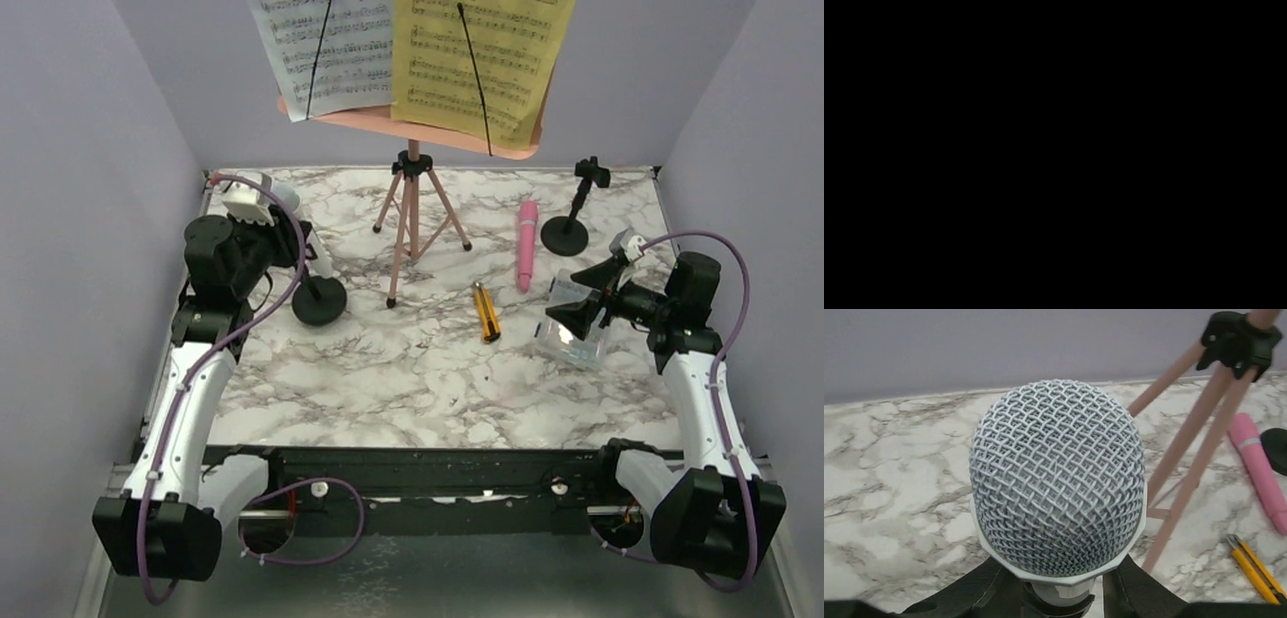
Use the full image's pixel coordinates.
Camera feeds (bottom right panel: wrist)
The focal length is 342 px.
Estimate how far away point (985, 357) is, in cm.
55.7
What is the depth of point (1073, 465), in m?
0.080
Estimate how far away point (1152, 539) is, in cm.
50.2
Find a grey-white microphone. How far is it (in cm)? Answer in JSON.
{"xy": [1056, 473], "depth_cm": 7.9}
